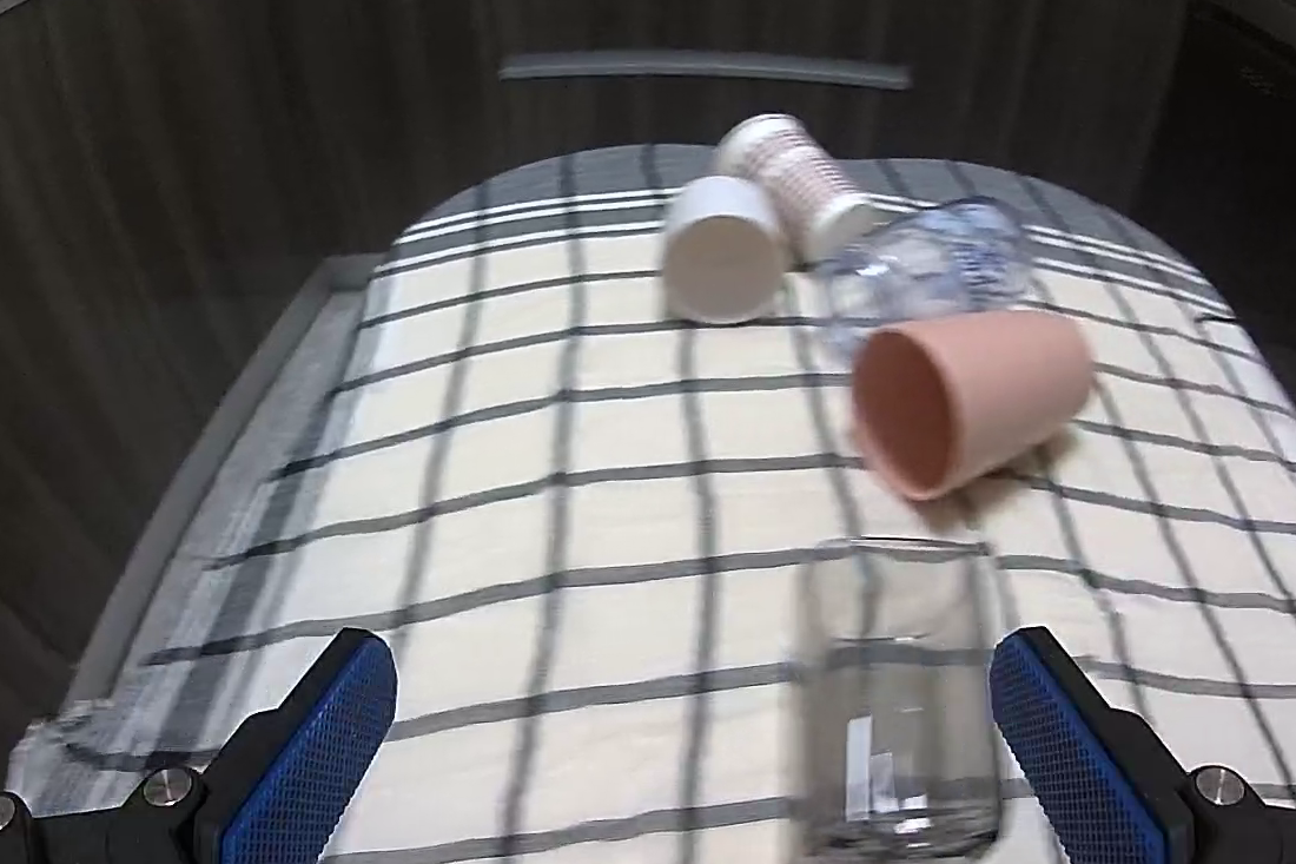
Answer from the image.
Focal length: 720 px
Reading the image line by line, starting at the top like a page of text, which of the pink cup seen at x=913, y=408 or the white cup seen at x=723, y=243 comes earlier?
the white cup
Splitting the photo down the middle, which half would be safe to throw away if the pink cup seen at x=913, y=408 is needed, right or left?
left
